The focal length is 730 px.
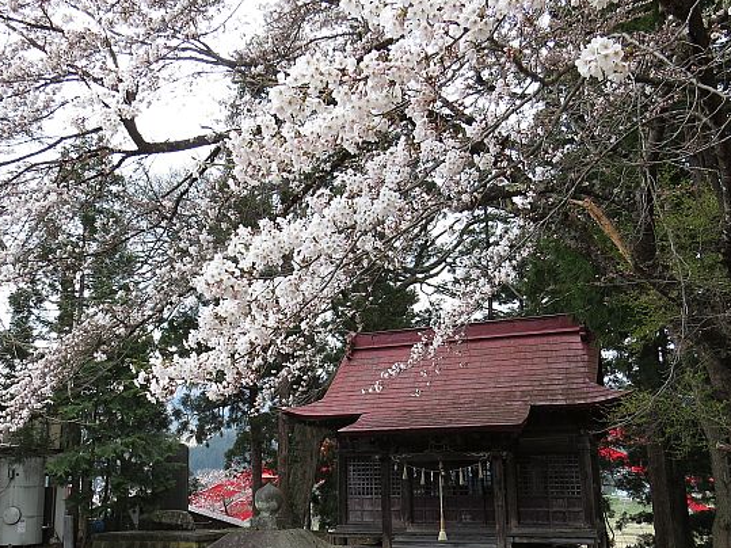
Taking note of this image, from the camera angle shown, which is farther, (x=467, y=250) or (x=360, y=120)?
(x=467, y=250)

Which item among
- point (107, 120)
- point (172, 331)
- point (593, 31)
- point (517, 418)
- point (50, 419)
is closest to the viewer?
point (593, 31)

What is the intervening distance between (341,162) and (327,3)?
1.52 m

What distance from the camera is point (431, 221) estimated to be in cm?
527

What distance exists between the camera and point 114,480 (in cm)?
1603

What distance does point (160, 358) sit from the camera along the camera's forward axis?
5.18 meters

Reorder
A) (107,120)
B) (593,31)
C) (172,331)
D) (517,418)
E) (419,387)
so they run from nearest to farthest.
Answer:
(593,31) < (107,120) < (517,418) < (419,387) < (172,331)

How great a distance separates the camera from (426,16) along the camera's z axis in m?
3.29

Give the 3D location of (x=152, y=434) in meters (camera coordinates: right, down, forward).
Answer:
(-5.04, 3.80, 16.78)

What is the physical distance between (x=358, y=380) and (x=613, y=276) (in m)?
10.5

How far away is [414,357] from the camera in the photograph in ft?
30.3

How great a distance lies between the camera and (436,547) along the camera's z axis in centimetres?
1310

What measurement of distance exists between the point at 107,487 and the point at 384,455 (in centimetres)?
711

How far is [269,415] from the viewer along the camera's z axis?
1877 cm

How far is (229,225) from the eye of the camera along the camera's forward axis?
8523 mm

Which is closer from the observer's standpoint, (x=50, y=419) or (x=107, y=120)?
(x=107, y=120)

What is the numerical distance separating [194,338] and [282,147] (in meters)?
1.66

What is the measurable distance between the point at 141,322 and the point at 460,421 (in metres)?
6.77

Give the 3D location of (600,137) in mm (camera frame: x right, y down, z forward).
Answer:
(1694, -987, 5494)

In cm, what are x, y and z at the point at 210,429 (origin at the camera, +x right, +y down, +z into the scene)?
(-422, 423, 1946)

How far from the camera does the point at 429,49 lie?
3479 mm

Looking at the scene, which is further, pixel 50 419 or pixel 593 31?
pixel 50 419

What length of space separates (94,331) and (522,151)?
16.8 ft
